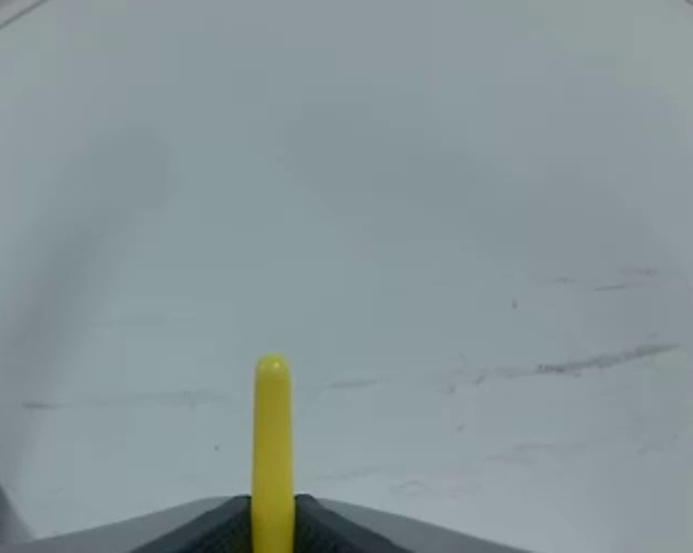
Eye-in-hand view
1. Can you tell me whether the surface at (202, 79) or the surface at (127, 394) is closer to the camera?
(A) the surface at (202, 79)
(B) the surface at (127, 394)
(B) the surface at (127, 394)
2. At what distance from the camera does the surface at (468, 112) appear?
(A) 49.6 cm
(B) 226.9 cm
(C) 23.2 cm
(D) 106.0 cm
(A) 49.6 cm
3. What depth would a depth sensor at the camera report for the surface at (261, 71)?
(A) 49.8 cm
(B) 25.9 cm
(A) 49.8 cm
4. How far is the surface at (457, 519) from me, looking through this camera?
(A) 34.5 cm
(B) 15.9 cm
(C) 7.3 cm
(A) 34.5 cm
5. what is distance of the surface at (3, 226) to the camera
(A) 40.5 cm
(B) 19.8 cm
(A) 40.5 cm
6. the depth at the surface at (545, 409)?
(A) 76.5 cm
(B) 150.6 cm
(C) 38.9 cm
(C) 38.9 cm
